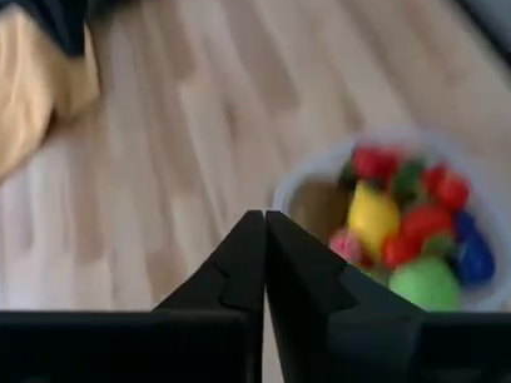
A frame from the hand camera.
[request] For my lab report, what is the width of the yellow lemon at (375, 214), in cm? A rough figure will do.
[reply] 4cm
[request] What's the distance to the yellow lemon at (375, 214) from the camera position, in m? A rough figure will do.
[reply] 0.32m
